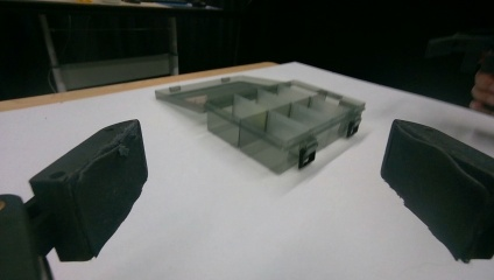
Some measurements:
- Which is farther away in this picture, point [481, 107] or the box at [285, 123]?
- Seen from the camera, of point [481, 107] and the box at [285, 123] the further one is point [481, 107].
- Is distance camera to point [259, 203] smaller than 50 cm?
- yes
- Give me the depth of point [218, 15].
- The camera is separated from point [218, 15] by 152.0 cm.
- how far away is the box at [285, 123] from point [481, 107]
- The actual distance between point [481, 107] and the box at [285, 123] is close to 33.9 cm.
